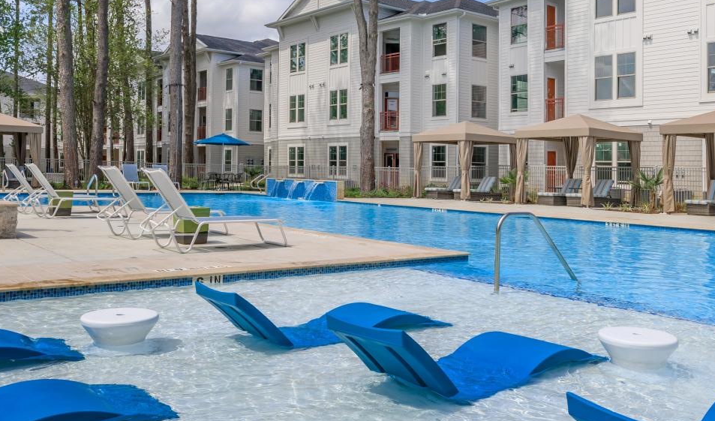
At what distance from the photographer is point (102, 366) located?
517 cm

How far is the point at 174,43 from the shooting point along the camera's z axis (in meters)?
25.3

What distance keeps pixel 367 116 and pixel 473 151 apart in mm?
6551

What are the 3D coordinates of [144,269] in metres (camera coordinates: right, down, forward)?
(-2.40, 0.65, 8.20)

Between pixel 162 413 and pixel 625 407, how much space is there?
2.74m

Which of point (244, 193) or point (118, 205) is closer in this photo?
point (118, 205)

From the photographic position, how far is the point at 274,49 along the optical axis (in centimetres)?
3913

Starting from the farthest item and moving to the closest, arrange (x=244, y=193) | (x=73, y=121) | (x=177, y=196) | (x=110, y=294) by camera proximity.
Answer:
1. (x=244, y=193)
2. (x=73, y=121)
3. (x=177, y=196)
4. (x=110, y=294)

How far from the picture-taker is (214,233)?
12861 millimetres

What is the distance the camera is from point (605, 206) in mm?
21450

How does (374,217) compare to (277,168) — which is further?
(277,168)

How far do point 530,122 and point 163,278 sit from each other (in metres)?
20.6

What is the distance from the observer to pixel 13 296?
7023 millimetres

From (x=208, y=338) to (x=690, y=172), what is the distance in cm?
1869

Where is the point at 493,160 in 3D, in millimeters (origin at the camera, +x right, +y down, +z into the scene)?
(5807, -2142, 30141)

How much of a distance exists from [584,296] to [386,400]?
412 centimetres

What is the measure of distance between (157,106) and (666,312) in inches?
1880

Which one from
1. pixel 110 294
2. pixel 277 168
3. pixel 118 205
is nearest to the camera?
pixel 110 294

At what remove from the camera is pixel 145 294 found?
744 centimetres

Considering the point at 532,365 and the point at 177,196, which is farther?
the point at 177,196

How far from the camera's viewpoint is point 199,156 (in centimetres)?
4506

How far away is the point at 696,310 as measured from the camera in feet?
23.7

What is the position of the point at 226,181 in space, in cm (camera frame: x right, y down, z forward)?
(-623, -141, 3415)
